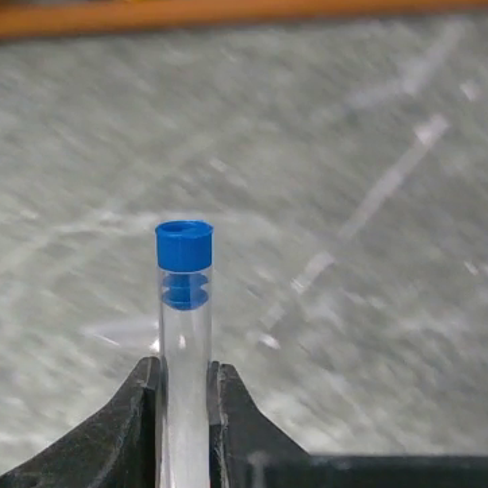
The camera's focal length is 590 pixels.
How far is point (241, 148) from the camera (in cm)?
39.6
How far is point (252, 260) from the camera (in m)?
0.369
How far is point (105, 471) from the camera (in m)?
0.080
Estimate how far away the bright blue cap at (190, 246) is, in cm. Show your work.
Real size ≈ 1.2 cm
Endpoints: (157, 246), (210, 246)
Size in pixels = 210 - 157 = 53 px
Distance from the camera = focal length * real size / size in pixels = 590 * 1.2 / 53 = 13.4 cm
